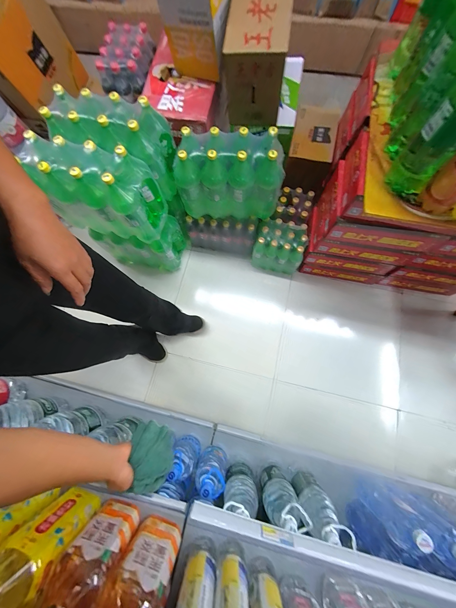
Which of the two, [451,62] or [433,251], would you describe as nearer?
[451,62]

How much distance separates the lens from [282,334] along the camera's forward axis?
1205 millimetres

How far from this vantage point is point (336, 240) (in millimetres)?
864

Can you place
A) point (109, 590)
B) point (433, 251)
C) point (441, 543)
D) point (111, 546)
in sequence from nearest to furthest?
1. point (109, 590)
2. point (111, 546)
3. point (441, 543)
4. point (433, 251)

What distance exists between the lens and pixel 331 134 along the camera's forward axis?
97.7cm

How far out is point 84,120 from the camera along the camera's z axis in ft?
2.38

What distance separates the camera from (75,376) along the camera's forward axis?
105.4cm

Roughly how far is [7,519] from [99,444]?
0.606 ft

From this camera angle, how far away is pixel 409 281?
106.8 centimetres

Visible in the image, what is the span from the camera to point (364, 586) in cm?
43.8

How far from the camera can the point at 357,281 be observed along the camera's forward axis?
1.16 metres

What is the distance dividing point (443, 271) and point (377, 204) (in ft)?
1.91

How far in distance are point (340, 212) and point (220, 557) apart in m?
0.98

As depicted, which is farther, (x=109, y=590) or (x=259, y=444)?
(x=259, y=444)

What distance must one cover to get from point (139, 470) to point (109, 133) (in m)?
0.98

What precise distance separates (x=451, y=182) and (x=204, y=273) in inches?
43.33

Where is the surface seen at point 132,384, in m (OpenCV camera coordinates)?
(-0.469, 0.399, 1.087)

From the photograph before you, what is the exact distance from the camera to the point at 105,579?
345 millimetres

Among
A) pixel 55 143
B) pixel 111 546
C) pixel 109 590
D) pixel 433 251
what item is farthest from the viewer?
pixel 433 251

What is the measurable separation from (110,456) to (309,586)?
48.2 centimetres

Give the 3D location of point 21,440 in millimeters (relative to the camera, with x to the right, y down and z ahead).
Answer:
(-301, 198, 321)

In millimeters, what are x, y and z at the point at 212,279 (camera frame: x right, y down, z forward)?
(-96, -156, 1383)

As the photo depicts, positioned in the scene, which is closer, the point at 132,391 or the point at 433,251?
the point at 433,251
